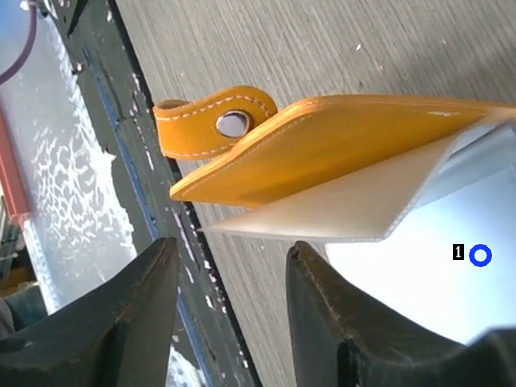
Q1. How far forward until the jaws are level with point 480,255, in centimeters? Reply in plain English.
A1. Approximately 1.0 cm.

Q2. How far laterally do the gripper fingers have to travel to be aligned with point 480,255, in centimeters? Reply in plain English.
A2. It's 8.3 cm to the right.

